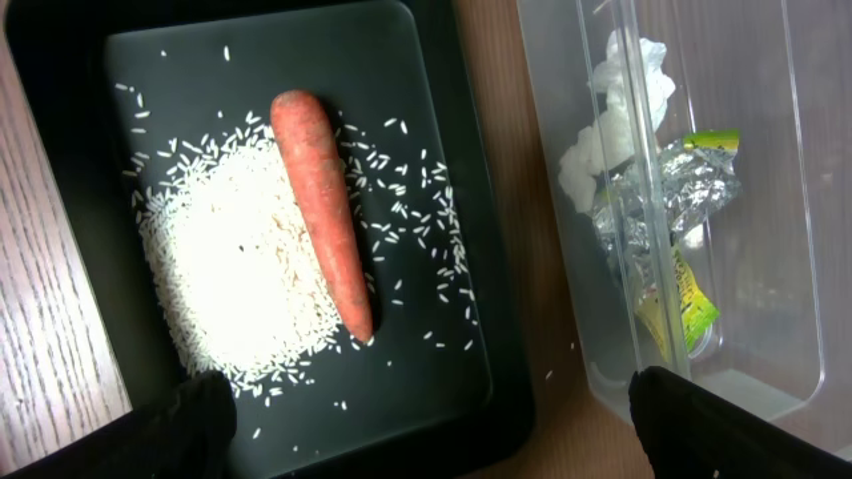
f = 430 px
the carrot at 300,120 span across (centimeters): 2.3
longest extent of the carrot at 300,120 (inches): 5.4
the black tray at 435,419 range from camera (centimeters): 26.7
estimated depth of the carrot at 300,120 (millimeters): 215
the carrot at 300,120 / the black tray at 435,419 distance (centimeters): 19.1
